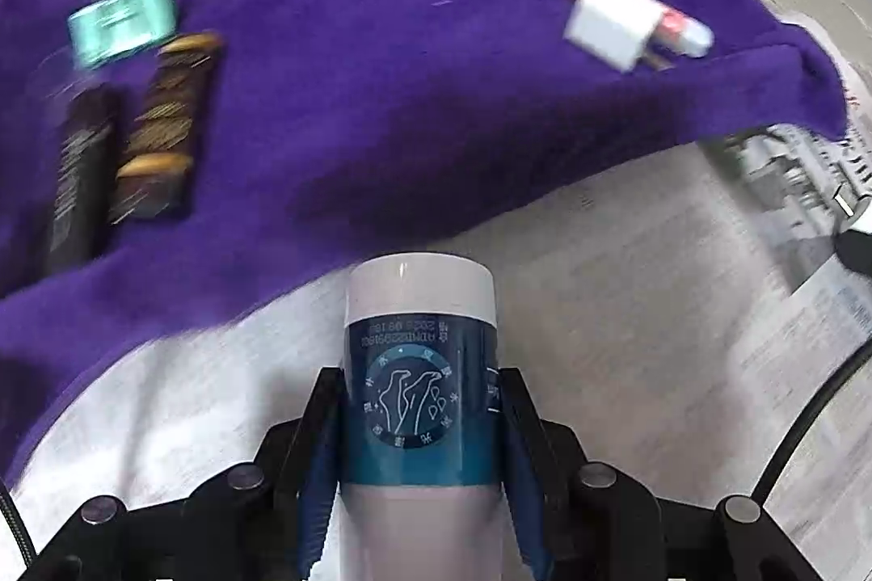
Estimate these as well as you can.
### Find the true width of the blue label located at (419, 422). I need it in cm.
3.1

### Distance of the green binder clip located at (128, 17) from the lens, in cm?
15.9

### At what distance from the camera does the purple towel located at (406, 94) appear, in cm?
16.0

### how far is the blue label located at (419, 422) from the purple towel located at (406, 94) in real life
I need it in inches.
4.3

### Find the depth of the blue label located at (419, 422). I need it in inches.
3.6

